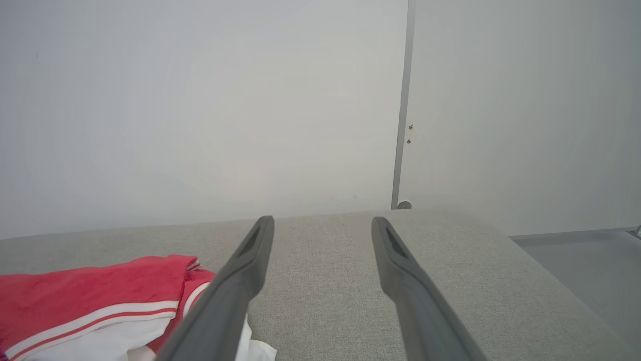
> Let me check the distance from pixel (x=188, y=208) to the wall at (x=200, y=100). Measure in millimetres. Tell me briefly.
The actual distance between pixel (x=188, y=208) and the wall at (x=200, y=100) is close to 281 mm.
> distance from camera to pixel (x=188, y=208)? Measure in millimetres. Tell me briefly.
Measured from the camera, pixel (x=188, y=208) is 649 mm away.
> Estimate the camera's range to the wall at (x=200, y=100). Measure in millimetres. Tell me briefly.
The estimated depth of the wall at (x=200, y=100) from the camera is 545 mm.
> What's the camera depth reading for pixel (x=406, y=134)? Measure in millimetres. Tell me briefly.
From where the picture was taken, pixel (x=406, y=134) is about 683 mm away.
